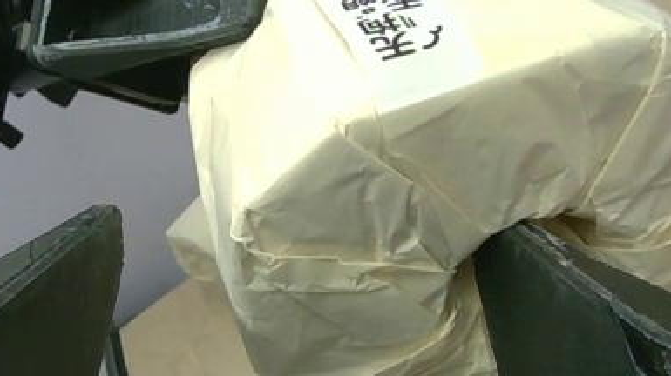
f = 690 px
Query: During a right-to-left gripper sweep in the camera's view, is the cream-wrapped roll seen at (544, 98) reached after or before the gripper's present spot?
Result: before
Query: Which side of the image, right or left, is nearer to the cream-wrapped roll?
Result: right
